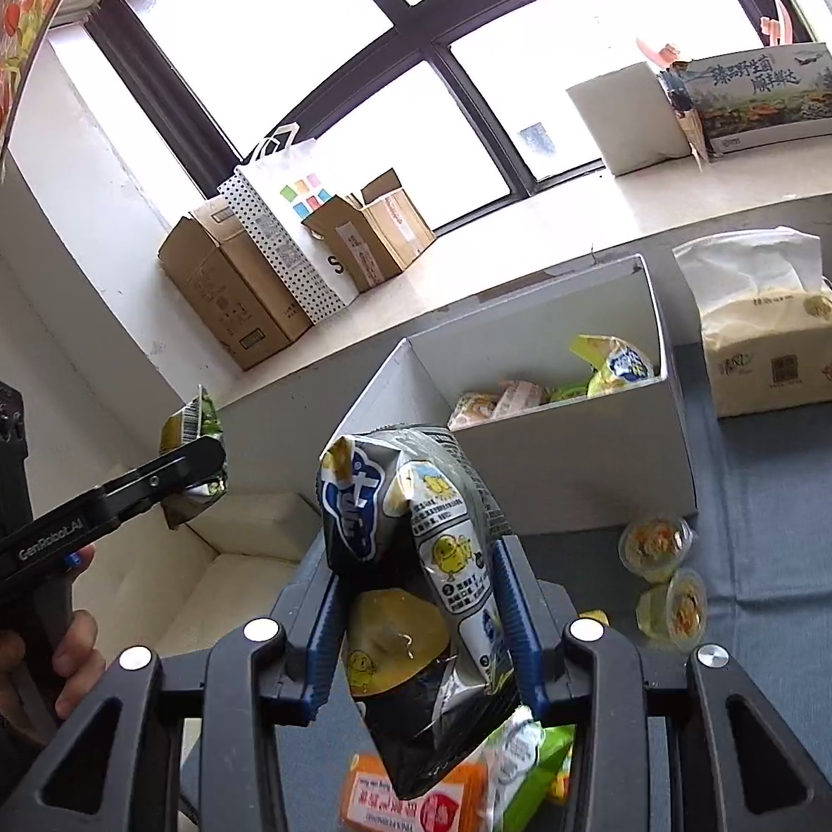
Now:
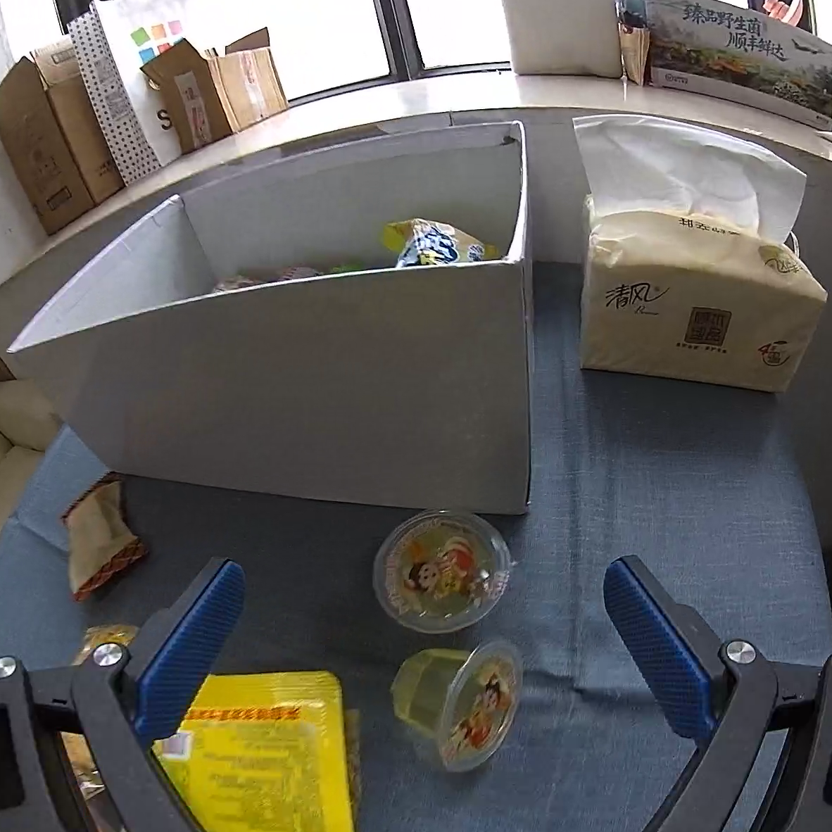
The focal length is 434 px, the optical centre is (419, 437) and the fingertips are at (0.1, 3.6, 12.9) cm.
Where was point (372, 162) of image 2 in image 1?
[551, 301]
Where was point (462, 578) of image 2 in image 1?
[667, 544]
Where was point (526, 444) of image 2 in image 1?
[690, 475]
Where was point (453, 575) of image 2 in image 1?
[662, 542]
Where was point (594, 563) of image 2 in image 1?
[740, 531]
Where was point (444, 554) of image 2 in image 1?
[656, 533]
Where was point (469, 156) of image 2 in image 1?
[613, 285]
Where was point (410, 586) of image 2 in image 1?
[640, 554]
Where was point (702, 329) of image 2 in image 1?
[781, 371]
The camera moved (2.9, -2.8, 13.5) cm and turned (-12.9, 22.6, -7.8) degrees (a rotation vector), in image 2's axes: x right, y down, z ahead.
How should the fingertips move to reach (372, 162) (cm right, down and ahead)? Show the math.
In image 1: (551, 301)
Lens distortion: too large to triangulate
Depth ≈ 25.5 cm
Right of the camera ≈ -3.2 cm
Down from the camera ≈ -18.9 cm
From the fingertips = (right, down, depth) - fingertips = (-3.2, -18.9, 25.5) - (0.1, 3.6, 12.9) = (-3.3, -22.5, 12.6) cm
Between the fingers? no
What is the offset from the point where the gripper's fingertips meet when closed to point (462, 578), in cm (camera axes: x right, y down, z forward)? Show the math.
In image 1: (667, 544)
Lens distortion: too large to triangulate
Depth ≈ 14.3 cm
Right of the camera ≈ 1.5 cm
Down from the camera ≈ 4.9 cm
From the fingertips = (right, down, depth) - fingertips = (1.5, 4.9, 14.3) - (0.1, 3.6, 12.9) = (1.4, 1.3, 1.4) cm
Between the fingers? maybe
